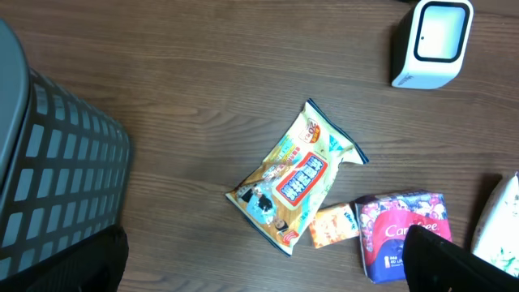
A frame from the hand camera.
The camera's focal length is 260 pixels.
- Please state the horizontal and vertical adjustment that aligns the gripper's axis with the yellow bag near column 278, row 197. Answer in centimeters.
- Aligning the claw with the yellow bag near column 278, row 197 in the end effector's frame takes 2.8 cm right and 17.8 cm down.
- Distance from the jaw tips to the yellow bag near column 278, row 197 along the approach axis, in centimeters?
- About 26.2 cm.
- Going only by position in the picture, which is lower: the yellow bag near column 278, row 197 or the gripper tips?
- In the picture, the gripper tips appear lower than the yellow bag near column 278, row 197.
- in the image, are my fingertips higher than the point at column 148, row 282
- Yes.
